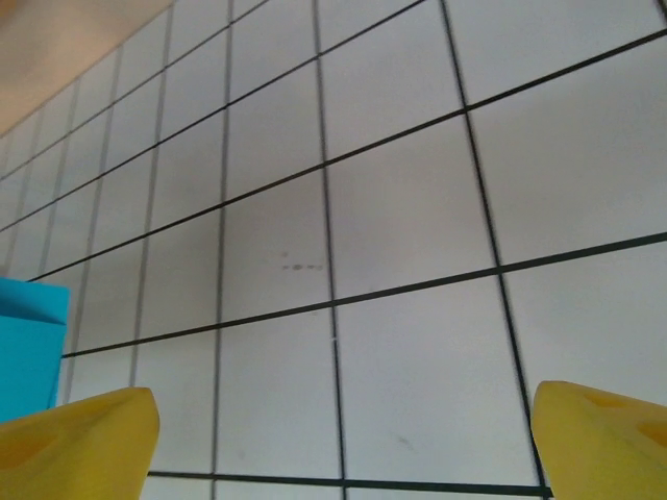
Which is the closer of the two, pixel column 609, row 39 or pixel column 173, row 451?
Answer: In the comparison between pixel column 609, row 39 and pixel column 173, row 451, the closer to the camera is pixel column 609, row 39.
How far is pixel column 340, row 353 from where the picture was taken, in centimetres?
Answer: From the lens, pixel column 340, row 353 is about 24.5 centimetres away.
Tell me how far into the scene pixel column 159, row 274 sits, measured from the camera. Measure in centimetres.
Answer: Looking through the camera, pixel column 159, row 274 is about 35.9 centimetres away.
How far from the camera would you say pixel column 536, row 411 is, in centimetres?
Answer: The camera sees pixel column 536, row 411 at a depth of 8.9 centimetres.
Out of pixel column 116, row 186 and pixel column 271, row 135, which one is the farther away?
Answer: Of pixel column 116, row 186 and pixel column 271, row 135, the camera is farther from pixel column 116, row 186.
Measure pixel column 159, row 274 to pixel column 340, row 353, straight line. Measure in centimetres.
Answer: Between pixel column 159, row 274 and pixel column 340, row 353, the distance is 19.8 centimetres.
